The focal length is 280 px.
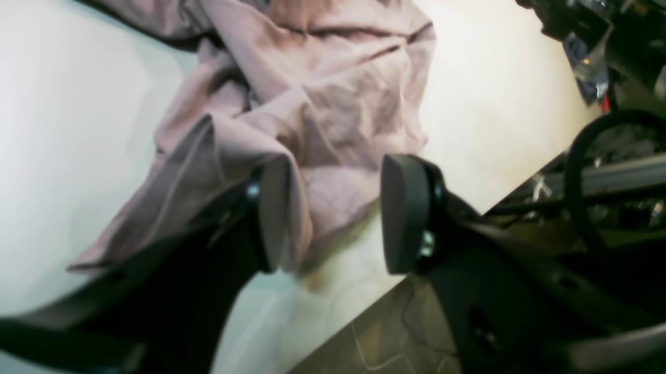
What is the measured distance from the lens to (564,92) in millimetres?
637

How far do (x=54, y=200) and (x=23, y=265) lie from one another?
3.5cm

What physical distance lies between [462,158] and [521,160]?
16.7cm

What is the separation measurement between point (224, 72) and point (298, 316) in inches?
7.11

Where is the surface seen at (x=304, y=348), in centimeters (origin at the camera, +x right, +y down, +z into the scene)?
(-2.5, 11.7, 20.8)

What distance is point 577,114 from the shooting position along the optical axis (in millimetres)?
660

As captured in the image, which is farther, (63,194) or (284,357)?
(284,357)

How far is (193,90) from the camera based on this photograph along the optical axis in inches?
7.35

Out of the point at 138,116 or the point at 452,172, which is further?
the point at 452,172

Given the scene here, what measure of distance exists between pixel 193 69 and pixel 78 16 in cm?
6.9

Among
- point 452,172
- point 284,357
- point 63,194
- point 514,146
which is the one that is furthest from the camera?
point 514,146

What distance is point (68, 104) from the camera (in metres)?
0.16

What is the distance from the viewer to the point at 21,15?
15.6cm

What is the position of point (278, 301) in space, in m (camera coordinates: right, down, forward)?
(-0.043, 0.080, 0.205)

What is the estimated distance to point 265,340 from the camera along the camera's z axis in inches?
7.67

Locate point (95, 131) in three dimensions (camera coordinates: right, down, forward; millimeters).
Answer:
(-144, -35, 166)

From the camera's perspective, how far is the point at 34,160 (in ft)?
0.49

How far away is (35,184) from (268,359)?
171 millimetres

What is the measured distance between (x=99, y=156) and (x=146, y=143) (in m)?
0.03

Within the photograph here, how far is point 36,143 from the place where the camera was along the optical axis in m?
0.15

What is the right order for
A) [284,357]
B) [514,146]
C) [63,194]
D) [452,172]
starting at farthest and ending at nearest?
[514,146] > [452,172] > [284,357] > [63,194]

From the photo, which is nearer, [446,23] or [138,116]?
[138,116]

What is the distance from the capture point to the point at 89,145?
16.3 centimetres
